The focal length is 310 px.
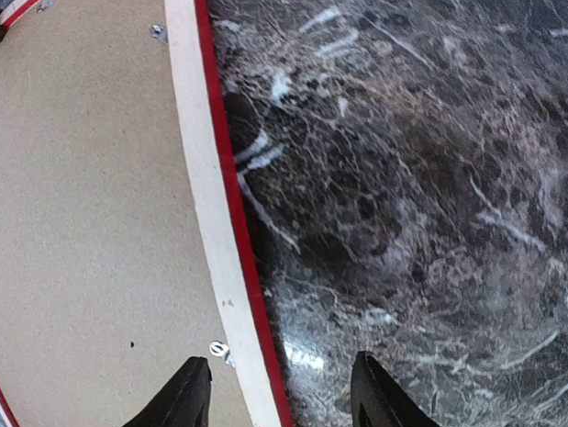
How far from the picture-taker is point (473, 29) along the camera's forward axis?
0.12 metres

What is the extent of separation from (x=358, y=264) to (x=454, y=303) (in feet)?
0.18

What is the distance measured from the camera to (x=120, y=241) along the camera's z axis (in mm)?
151

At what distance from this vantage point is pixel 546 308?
4.96 inches

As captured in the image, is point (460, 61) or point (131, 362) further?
point (131, 362)

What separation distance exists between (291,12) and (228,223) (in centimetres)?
10.9

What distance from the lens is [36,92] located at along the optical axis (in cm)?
15.5

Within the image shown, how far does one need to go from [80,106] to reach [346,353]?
20.0cm

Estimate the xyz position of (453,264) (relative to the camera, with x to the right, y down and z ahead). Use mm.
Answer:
(81, 25, 134)

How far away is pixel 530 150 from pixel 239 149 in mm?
147

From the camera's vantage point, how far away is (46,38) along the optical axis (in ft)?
0.49

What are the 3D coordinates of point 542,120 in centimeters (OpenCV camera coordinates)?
(13.3, -4.7, 11.9)

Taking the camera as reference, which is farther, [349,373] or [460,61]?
[349,373]

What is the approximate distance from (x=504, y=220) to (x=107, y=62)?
0.741 feet

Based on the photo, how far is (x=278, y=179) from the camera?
0.476 ft

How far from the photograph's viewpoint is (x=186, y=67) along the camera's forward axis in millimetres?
131

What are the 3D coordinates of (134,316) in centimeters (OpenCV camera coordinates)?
(-8.2, 5.7, 15.4)

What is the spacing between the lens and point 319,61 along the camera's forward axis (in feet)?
0.45

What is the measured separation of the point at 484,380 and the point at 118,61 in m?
0.27

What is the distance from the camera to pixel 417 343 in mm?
141
